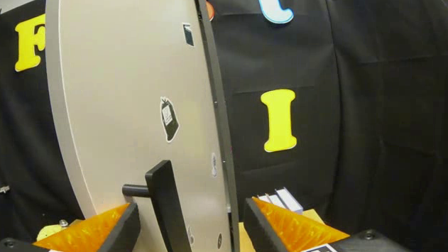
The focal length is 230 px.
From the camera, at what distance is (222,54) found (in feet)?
2.81

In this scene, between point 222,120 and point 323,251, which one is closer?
point 323,251

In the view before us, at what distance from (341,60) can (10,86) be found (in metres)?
1.50

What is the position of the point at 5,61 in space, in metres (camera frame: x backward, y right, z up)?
(-0.678, -1.005, 0.322)

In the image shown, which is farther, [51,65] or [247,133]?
[247,133]

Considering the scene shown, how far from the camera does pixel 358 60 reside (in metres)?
0.81

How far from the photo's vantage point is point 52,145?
783 millimetres

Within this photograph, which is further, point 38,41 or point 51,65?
point 38,41

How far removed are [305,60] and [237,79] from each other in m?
0.31

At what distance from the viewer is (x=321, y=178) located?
1010 millimetres

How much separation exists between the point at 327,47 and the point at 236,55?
0.42 metres

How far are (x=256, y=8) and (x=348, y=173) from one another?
3.018ft

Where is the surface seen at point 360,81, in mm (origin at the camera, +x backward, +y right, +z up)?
(-834, 575, 193)

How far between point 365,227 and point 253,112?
823 millimetres

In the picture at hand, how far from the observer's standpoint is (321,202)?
1033 millimetres

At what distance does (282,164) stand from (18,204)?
1.31 metres

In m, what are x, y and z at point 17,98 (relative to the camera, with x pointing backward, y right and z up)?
(-0.723, -0.906, 0.113)

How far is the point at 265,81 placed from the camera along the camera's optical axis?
2.952 feet

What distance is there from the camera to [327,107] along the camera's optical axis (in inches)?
37.43

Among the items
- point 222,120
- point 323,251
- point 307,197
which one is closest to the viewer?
point 323,251

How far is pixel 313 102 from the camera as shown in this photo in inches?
37.00

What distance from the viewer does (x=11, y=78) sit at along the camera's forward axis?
70.1cm

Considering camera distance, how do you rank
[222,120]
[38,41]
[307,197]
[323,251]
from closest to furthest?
[323,251] < [222,120] < [38,41] < [307,197]
